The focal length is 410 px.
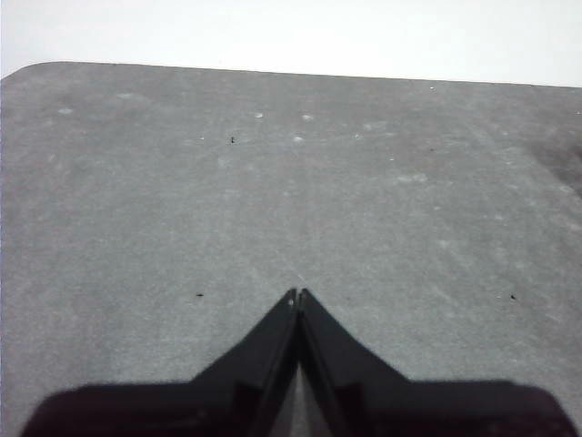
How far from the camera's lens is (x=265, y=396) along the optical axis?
0.256ft

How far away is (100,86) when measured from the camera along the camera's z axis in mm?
582

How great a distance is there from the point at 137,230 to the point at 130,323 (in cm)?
9.4

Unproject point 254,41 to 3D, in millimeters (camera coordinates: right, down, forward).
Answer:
(-70, -285, 666)

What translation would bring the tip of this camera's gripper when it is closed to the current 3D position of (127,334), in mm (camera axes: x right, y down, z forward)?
(-99, 41, 110)

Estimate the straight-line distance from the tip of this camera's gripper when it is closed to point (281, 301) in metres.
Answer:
0.014

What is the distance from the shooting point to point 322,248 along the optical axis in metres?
0.321

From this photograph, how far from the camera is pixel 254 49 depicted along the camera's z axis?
0.673 m

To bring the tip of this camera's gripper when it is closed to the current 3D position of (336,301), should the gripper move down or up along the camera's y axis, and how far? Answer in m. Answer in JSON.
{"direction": "down", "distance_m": 0.028}

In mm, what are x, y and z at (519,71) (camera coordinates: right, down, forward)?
(386, -257, 723)

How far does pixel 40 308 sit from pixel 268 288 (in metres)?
0.140

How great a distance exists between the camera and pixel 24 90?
0.549 meters

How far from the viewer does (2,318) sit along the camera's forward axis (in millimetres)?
245

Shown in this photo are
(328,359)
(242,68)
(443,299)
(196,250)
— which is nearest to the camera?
(328,359)

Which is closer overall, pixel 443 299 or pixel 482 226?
pixel 443 299

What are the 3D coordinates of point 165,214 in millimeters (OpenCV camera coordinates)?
(-110, -4, 344)

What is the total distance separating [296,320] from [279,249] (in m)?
0.206

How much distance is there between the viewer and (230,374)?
0.267 feet

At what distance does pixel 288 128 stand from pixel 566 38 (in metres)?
0.534

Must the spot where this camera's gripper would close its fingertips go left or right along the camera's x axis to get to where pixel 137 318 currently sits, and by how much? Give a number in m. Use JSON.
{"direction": "left", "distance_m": 0.097}

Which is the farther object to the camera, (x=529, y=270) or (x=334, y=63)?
(x=334, y=63)

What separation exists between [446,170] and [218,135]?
25.8 cm

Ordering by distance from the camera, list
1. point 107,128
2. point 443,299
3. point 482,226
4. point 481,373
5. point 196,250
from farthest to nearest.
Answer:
point 107,128 > point 482,226 > point 196,250 > point 443,299 > point 481,373

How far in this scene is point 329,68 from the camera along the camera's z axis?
69.9 cm

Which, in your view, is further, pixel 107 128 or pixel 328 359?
pixel 107 128

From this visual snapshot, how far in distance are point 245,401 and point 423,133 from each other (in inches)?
20.19

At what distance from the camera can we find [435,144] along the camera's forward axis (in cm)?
50.3
